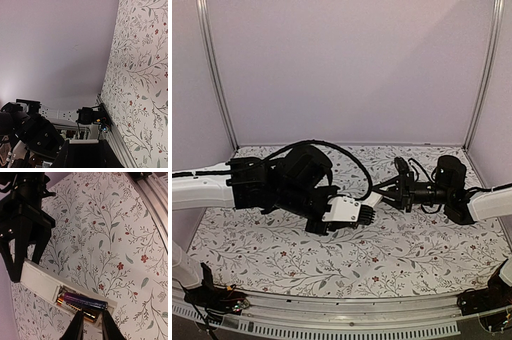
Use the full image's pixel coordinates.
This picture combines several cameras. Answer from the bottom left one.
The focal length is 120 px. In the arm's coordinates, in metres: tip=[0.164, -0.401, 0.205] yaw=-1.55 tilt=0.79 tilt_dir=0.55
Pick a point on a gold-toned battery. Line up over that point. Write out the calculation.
Gold-toned battery: pixel (87, 313)
Where the gripper would land: (97, 313)
Offset right in the image ~ -0.010 m
Offset up in the image ~ -0.002 m
Image right, in the arm's axes = (cos(yaw), sin(yaw)) = (cos(-1.55), sin(-1.55)) = (0.021, -1.000)
Image up, in the arm's axes = (-sin(yaw), cos(yaw)) = (1.000, 0.021)
Move = offset right * image right + offset up * image up = -0.010 * (0.021, -1.000) + (-0.002) * (1.000, 0.021) = (-0.002, 0.010) m
New position = tip + move = (0.164, -0.401) + (-0.002, 0.010) = (0.162, -0.391) m
Length of the move = sqrt((-0.002)**2 + 0.010**2) = 0.010 m
Already lined up (within 0.02 m)? 0.010 < 0.02, so yes
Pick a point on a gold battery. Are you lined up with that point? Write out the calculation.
Gold battery: pixel (73, 308)
Where the gripper would land: (97, 313)
Offset right in the image ~ -0.024 m
Offset up in the image ~ 0.002 m
Image right, in the arm's axes = (cos(yaw), sin(yaw)) = (cos(-1.55), sin(-1.55)) = (0.021, -1.000)
Image up, in the arm's axes = (-sin(yaw), cos(yaw)) = (1.000, 0.021)
Move = offset right * image right + offset up * image up = -0.024 * (0.021, -1.000) + 0.002 * (1.000, 0.021) = (0.001, 0.024) m
New position = tip + move = (0.164, -0.401) + (0.001, 0.024) = (0.165, -0.377) m
Length of the move = sqrt(0.001**2 + 0.024**2) = 0.024 m
Lined up (within 0.02 m)? 0.024 >= 0.02, so no
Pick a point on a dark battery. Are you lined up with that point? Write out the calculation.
Dark battery: pixel (85, 302)
Where the gripper would land: (97, 313)
Offset right in the image ~ -0.011 m
Offset up in the image ~ 0.009 m
Image right, in the arm's axes = (cos(yaw), sin(yaw)) = (cos(-1.55), sin(-1.55)) = (0.021, -1.000)
Image up, in the arm's axes = (-sin(yaw), cos(yaw)) = (1.000, 0.021)
Move = offset right * image right + offset up * image up = -0.011 * (0.021, -1.000) + 0.009 * (1.000, 0.021) = (0.009, 0.011) m
New position = tip + move = (0.164, -0.401) + (0.009, 0.011) = (0.173, -0.390) m
Length of the move = sqrt(0.009**2 + 0.011**2) = 0.014 m
Lined up (within 0.02 m)? 0.014 < 0.02, so yes
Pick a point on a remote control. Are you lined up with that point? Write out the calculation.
Remote control: pixel (39, 280)
Where the gripper would land: (97, 313)
Offset right in the image ~ -0.063 m
Offset up in the image ~ 0.028 m
Image right, in the arm's axes = (cos(yaw), sin(yaw)) = (cos(-1.55), sin(-1.55)) = (0.021, -1.000)
Image up, in the arm's axes = (-sin(yaw), cos(yaw)) = (1.000, 0.021)
Move = offset right * image right + offset up * image up = -0.063 * (0.021, -1.000) + 0.028 * (1.000, 0.021) = (0.027, 0.064) m
New position = tip + move = (0.164, -0.401) + (0.027, 0.064) = (0.191, -0.337) m
Length of the move = sqrt(0.027**2 + 0.064**2) = 0.069 m
Lined up (within 0.02 m)? 0.069 >= 0.02, so no
